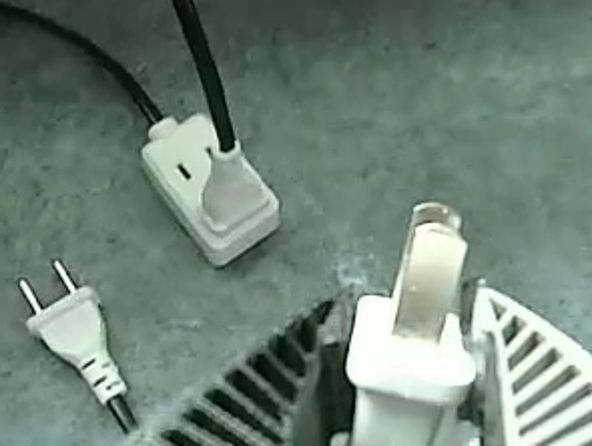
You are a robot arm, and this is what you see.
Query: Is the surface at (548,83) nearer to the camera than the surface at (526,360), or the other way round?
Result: The surface at (526,360) is nearer the lens.
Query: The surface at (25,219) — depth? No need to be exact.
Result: Approximately 0.35 meters.
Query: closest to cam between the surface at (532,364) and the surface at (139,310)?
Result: That's the surface at (532,364).
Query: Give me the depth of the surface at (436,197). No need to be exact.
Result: The camera is 0.35 meters from the surface at (436,197).
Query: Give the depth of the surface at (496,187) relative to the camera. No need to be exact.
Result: It's roughly 0.35 meters from the lens.
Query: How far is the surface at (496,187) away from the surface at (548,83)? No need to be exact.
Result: About 0.05 meters, straight-line.
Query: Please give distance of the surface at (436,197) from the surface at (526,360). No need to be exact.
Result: It's about 0.25 meters.
